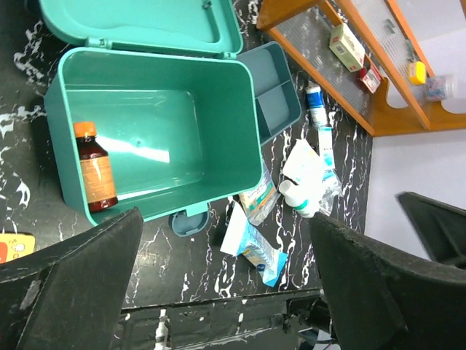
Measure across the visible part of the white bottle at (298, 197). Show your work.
Real span ≈ 4.6 cm
Endpoints: (291, 206), (305, 189)
Span in pixels = √((305 - 291)² + (206 - 189)²) = 22 px
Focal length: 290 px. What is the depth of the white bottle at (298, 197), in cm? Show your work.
Depth = focal length × real span / span in pixels = 290 × 4.6 / 22 = 60.6 cm
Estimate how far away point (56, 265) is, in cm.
7.6
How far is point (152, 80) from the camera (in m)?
0.358
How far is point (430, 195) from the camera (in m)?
0.751
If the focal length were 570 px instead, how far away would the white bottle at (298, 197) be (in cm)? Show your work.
Depth = focal length × real span / span in pixels = 570 × 4.6 / 22 = 119.2 cm
